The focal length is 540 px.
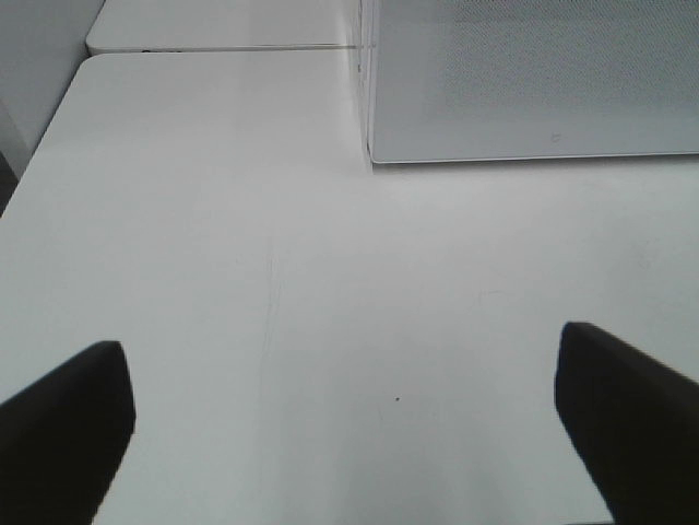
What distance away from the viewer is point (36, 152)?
0.571 m

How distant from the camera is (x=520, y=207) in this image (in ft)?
1.639

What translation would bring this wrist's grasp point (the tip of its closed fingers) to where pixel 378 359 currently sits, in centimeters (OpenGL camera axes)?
(2.3, -5.7, -27.8)

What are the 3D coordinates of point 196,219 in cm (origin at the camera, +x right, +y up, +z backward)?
(-14.0, 1.8, -50.0)

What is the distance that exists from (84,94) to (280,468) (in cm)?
50.7

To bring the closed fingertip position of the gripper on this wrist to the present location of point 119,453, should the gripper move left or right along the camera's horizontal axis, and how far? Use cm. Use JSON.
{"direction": "left", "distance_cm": 4.8}

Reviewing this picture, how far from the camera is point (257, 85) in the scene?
2.119ft

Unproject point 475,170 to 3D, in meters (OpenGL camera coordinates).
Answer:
(0.127, 0.068, -0.536)

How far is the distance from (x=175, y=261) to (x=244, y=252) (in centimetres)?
5.9

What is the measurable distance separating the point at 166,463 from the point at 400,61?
1.126 feet

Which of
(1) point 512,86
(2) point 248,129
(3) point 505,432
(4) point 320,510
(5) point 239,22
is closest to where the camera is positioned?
(4) point 320,510

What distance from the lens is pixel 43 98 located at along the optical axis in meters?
0.602

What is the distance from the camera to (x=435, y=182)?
52.5cm

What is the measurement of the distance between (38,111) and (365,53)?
365 mm

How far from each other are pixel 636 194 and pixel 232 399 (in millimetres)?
403

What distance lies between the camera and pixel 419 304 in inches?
16.93

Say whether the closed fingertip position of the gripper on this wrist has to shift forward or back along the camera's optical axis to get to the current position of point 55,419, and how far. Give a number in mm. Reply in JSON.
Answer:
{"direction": "back", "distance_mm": 29}

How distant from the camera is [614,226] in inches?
18.92

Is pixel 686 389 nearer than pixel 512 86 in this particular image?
Yes

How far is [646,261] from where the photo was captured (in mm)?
453

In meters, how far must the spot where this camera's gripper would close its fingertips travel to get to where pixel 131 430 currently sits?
0.050

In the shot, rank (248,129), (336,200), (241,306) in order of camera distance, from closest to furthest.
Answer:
(241,306) → (336,200) → (248,129)

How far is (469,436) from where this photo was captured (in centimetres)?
35.9

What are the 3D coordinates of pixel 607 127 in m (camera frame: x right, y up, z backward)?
(0.243, 0.103, -0.507)

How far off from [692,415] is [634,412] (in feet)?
0.047

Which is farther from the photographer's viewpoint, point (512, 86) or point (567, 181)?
point (567, 181)

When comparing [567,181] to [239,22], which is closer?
[567,181]
